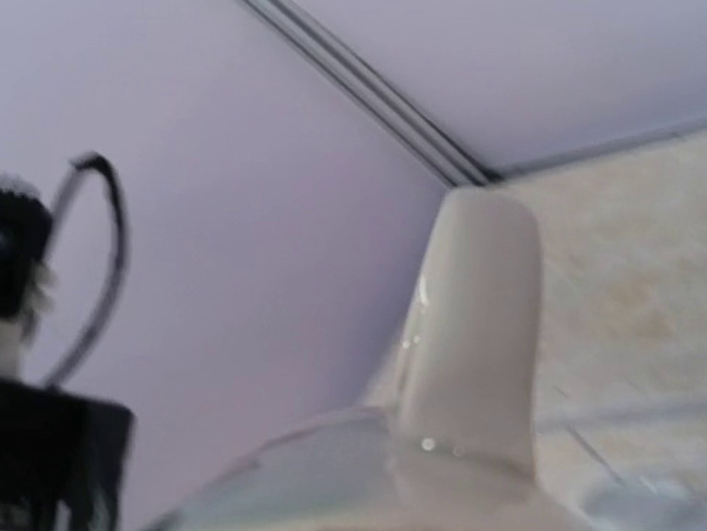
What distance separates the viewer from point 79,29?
67.9 centimetres

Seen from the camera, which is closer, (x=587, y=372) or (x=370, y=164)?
(x=587, y=372)

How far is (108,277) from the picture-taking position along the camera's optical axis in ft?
2.224

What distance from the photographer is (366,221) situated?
81.5cm

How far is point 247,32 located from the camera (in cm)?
76.4

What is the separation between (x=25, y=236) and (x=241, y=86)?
0.525 m

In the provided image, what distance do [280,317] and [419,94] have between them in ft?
0.951

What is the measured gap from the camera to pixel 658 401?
437 mm

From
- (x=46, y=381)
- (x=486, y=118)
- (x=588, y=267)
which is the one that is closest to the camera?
(x=588, y=267)

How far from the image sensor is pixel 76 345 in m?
0.660

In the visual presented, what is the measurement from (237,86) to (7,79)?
0.232 metres

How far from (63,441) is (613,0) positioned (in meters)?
0.499

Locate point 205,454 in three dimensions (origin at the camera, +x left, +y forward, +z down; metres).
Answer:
(0.147, 0.706, 0.187)

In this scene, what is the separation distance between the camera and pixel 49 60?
26.10 inches

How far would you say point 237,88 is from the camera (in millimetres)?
754

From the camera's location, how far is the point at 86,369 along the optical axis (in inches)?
26.00

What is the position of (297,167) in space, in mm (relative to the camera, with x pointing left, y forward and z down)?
(60, 780, -105)

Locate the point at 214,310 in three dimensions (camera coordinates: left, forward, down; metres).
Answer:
(0.139, 0.725, 0.045)

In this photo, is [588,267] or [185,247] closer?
[588,267]

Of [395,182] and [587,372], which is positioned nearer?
[587,372]

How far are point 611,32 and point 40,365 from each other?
0.581 m

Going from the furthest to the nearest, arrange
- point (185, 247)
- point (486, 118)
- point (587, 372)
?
point (486, 118)
point (185, 247)
point (587, 372)

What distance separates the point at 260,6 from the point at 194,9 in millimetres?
69
